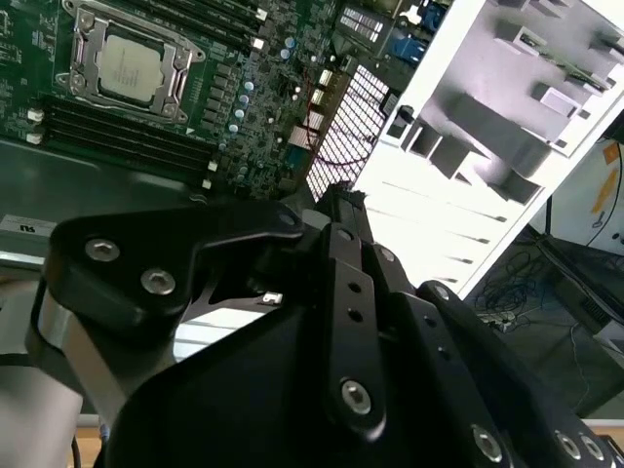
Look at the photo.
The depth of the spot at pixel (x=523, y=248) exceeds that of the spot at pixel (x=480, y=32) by 1501 millimeters.
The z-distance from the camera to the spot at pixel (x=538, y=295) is 2132 millimeters.
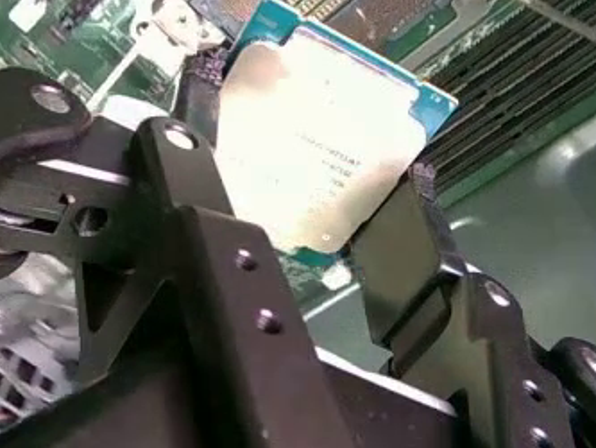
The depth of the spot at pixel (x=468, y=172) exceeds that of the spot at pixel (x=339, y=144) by 101 millimeters.
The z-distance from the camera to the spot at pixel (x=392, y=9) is 211 millimeters.
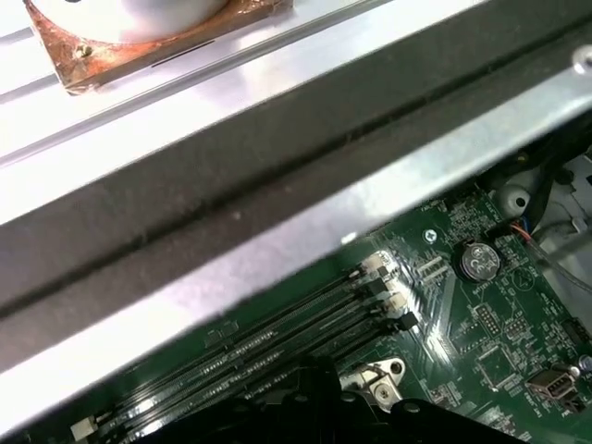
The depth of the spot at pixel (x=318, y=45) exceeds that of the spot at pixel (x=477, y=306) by 55 millimeters.
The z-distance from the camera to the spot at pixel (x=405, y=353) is 181 millimeters.
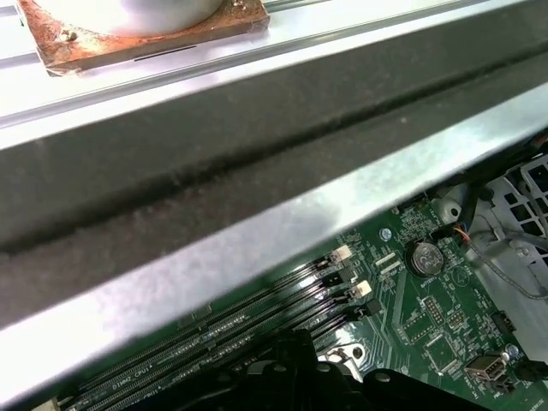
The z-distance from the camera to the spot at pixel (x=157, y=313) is 27 millimeters.
